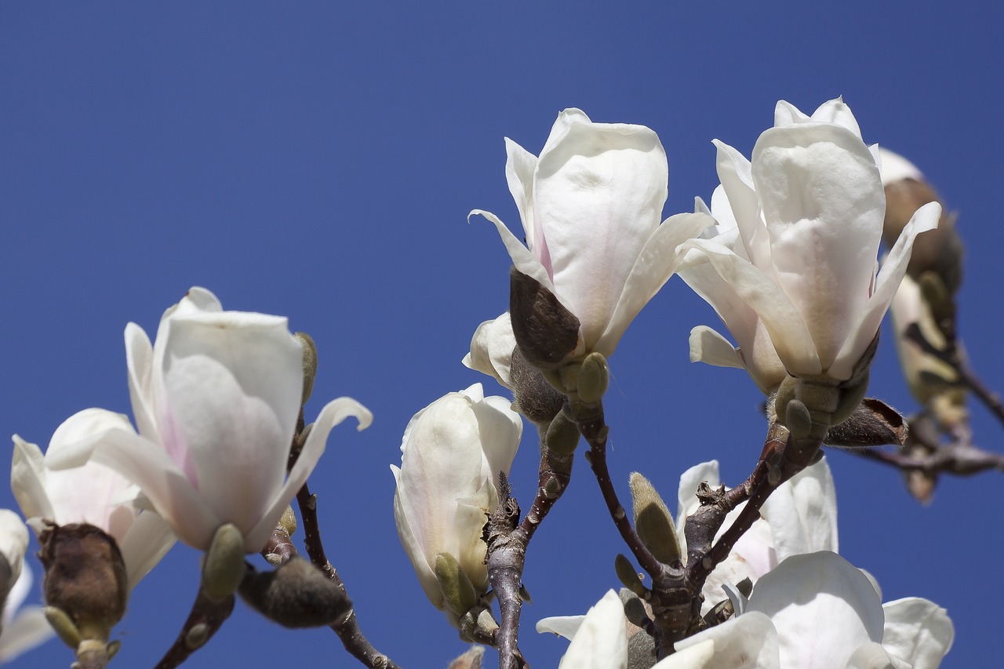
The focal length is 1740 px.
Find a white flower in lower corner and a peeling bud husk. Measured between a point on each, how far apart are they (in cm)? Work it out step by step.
White flower in lower corner: pixel (214, 420), depth ≈ 47.0 cm
Peeling bud husk: pixel (83, 579), depth ≈ 49.3 cm
Offset across the image ≈ 6.2 cm
Depth offset = 49.3 − 47.0 = 2.3 cm
Distance = √(offset across the image² + depth offset²) = √(6.2² + 2.3²) = 6.6 cm
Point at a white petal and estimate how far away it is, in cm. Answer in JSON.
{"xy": [820, 224], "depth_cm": 52.2}
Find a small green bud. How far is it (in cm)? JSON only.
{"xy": [653, 521], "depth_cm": 58.5}
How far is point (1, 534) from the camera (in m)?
0.54
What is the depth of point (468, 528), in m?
0.64
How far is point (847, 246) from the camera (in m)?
0.52
